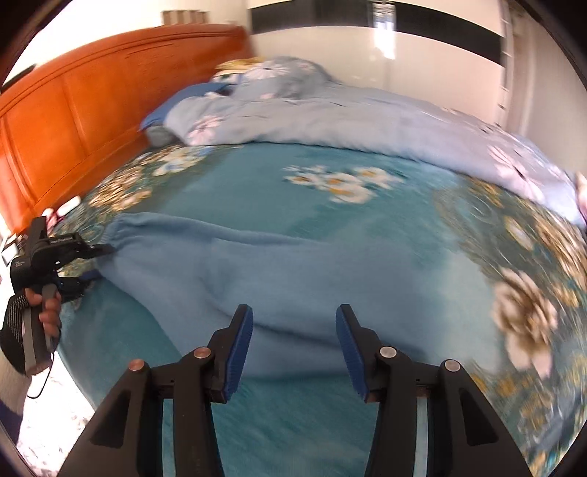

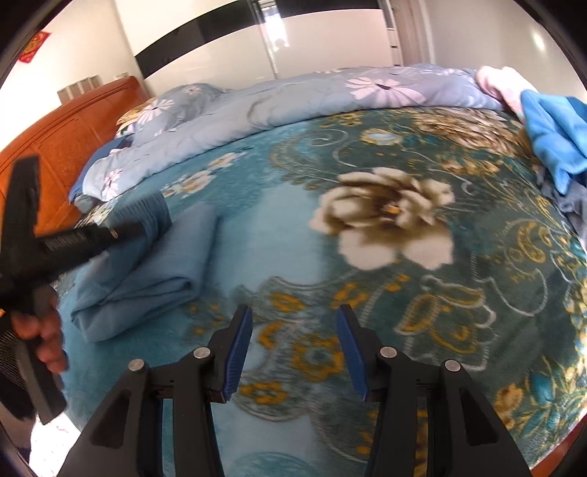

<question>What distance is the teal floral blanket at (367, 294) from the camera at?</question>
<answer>15.6 centimeters</answer>
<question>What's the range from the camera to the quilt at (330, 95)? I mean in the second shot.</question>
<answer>44.0 centimeters</answer>
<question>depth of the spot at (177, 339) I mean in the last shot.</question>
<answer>17.4 centimeters</answer>
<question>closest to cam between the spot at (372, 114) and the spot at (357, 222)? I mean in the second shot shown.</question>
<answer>the spot at (357, 222)</answer>
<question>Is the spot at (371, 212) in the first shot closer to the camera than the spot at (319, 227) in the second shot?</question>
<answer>nope</answer>
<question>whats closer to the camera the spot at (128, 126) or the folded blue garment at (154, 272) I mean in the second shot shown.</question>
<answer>the folded blue garment at (154, 272)</answer>
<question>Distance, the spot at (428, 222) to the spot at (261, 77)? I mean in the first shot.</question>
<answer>98.0 centimeters</answer>
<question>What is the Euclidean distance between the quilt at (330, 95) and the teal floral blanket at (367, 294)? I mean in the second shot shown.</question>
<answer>49.3 centimeters</answer>
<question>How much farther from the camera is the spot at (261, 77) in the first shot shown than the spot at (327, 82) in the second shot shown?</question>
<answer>28.5 centimeters</answer>
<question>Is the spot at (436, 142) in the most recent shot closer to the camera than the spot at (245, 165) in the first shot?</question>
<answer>yep</answer>
